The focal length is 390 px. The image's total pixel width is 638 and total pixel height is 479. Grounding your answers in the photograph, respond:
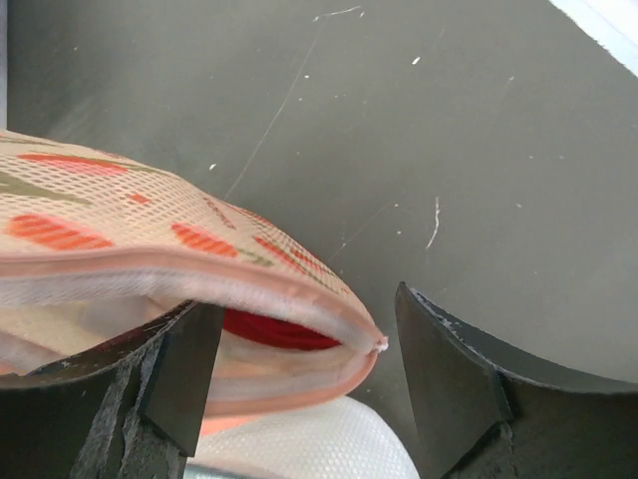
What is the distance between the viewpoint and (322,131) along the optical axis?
314mm

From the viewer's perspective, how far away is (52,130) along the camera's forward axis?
0.328 metres

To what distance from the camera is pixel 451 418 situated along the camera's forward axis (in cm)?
9.5

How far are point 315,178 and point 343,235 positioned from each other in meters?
0.050

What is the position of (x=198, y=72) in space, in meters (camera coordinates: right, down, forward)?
(-0.102, -0.144, 0.329)

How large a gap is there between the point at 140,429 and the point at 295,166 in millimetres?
250

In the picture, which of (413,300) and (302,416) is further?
(302,416)

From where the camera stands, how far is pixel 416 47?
321 mm

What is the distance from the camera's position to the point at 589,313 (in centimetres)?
28.0

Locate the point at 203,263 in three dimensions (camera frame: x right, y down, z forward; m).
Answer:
(-0.033, 0.006, 0.112)

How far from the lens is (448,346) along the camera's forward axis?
0.097m

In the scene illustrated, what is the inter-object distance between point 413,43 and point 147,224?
0.955 feet

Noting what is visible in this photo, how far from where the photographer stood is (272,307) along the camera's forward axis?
0.406 feet

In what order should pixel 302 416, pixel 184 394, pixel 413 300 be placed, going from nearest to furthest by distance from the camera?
pixel 184 394 < pixel 413 300 < pixel 302 416

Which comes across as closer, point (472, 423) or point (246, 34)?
point (472, 423)

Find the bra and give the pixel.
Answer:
(273, 332)

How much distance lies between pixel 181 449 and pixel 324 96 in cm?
27.9

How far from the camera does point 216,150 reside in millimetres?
317
